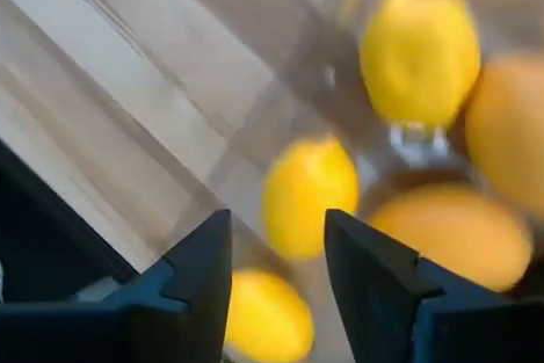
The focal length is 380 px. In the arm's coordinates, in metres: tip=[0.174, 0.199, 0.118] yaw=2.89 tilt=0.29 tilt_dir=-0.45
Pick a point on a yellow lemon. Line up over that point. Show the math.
Yellow lemon: pixel (310, 184)
Spot straight below the gripper: (321, 144)
Error right in the image ≈ -0.004 m
Error up in the image ≈ -0.018 m
Image right, in the arm's axes = (cos(yaw), sin(yaw)) = (cos(2.89), sin(2.89)) = (-0.969, 0.249)
Image up, in the arm's axes = (-sin(yaw), cos(yaw)) = (-0.249, -0.969)
Move = error right × image right + error up × image up = -0.004 × (-0.969, 0.249) + (-0.018) × (-0.249, -0.969) = (0.008, 0.016) m
Goal = tip + move = (0.174, 0.199) + (0.008, 0.016) = (0.182, 0.215) m
Distance to move = √(0.008² + 0.016²) = 0.018 m
Lined up before moving (within 0.02 m)? 0.018 < 0.02, so yes
